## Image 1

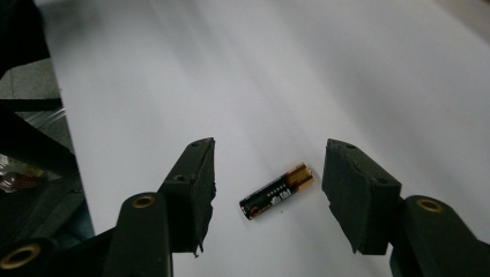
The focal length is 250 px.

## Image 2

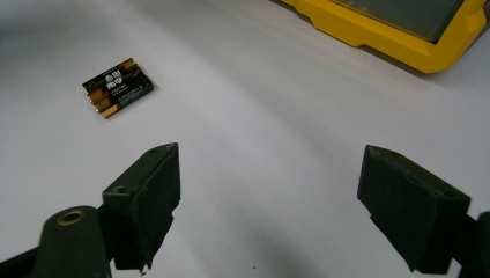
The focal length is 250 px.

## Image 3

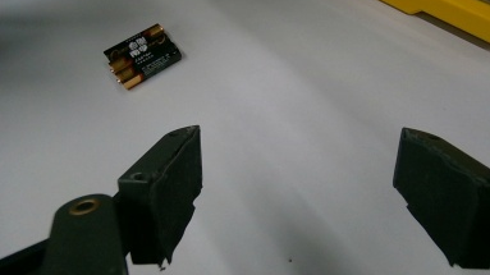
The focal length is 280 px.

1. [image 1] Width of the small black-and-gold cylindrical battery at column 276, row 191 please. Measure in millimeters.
roughly 12 mm
